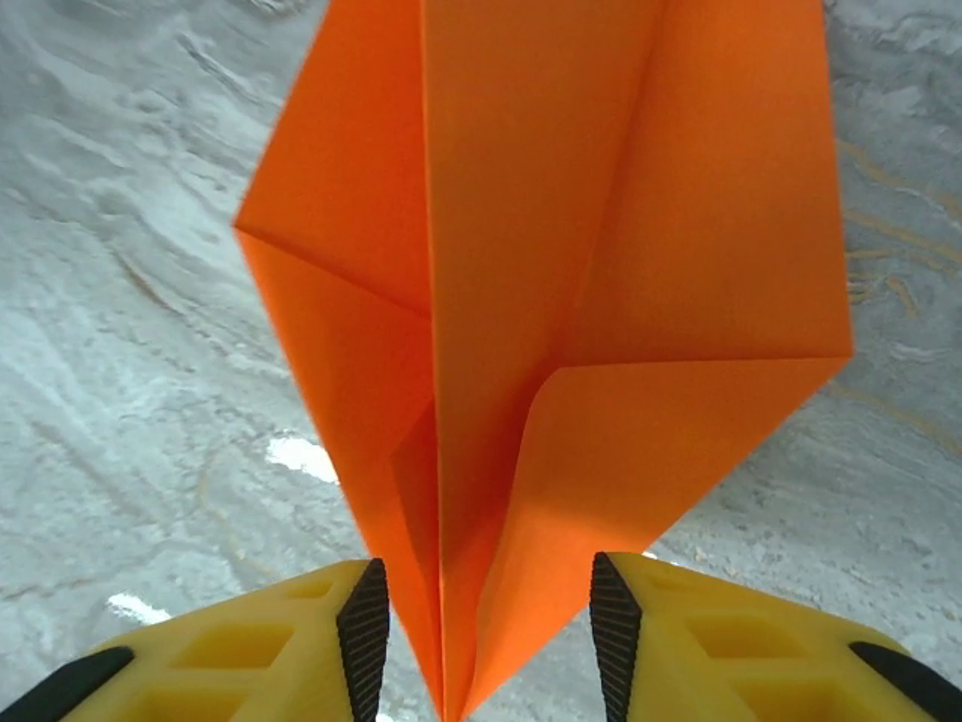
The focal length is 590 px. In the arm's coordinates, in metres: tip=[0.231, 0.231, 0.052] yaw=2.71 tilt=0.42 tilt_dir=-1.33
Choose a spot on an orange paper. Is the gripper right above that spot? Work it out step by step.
Orange paper: pixel (538, 226)
Where the gripper would land: (519, 529)
Offset right in the picture: about 0.006 m
Offset up in the picture: about 0.057 m
Picture right, in the arm's axes = (cos(yaw), sin(yaw)) = (cos(2.71), sin(2.71)) = (-0.908, 0.418)
Picture up, in the arm's axes = (-sin(yaw), cos(yaw)) = (-0.418, -0.908)
Move = offset right * picture right + offset up * picture up = 0.006 * (-0.908, 0.418) + 0.057 * (-0.418, -0.908) = (-0.029, -0.049) m
New position = tip + move = (0.231, 0.231) + (-0.029, -0.049) = (0.202, 0.182) m
Distance to move = sqrt((-0.029)^2 + (-0.049)^2) = 0.057 m
Lined up (within 0.02 m)? 0.057 >= 0.02, so no
